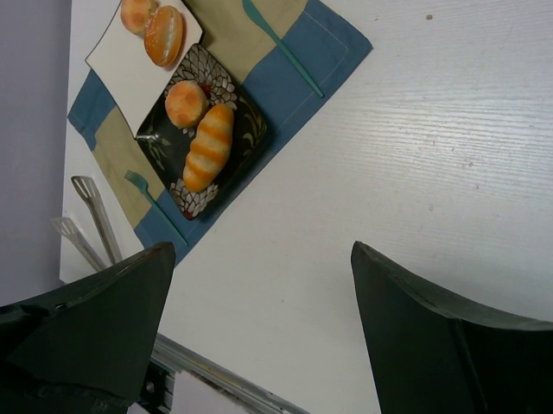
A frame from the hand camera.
[INFO] the loaf at (x=210, y=147) forward distance from tips along the tool axis: 268 mm
[INFO] the loaf at (x=210, y=147) L-R distance from jaws: left 83 mm
